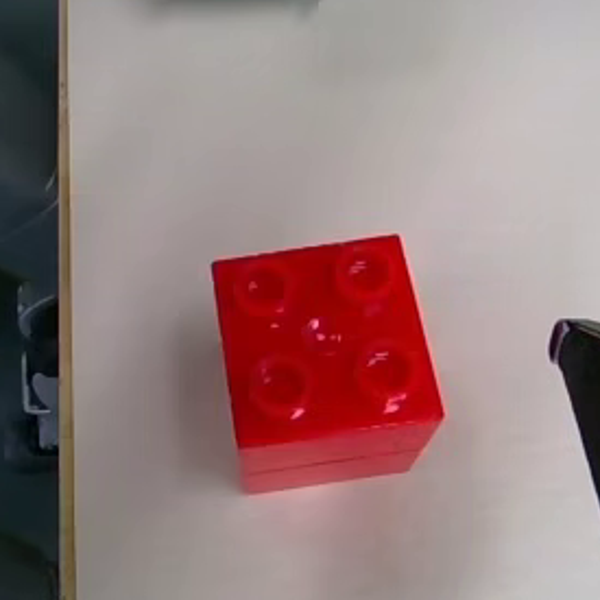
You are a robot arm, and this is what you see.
For my lab report, what is the width of the red cube at pixel (328,361)?
=> Approx. 30 millimeters.
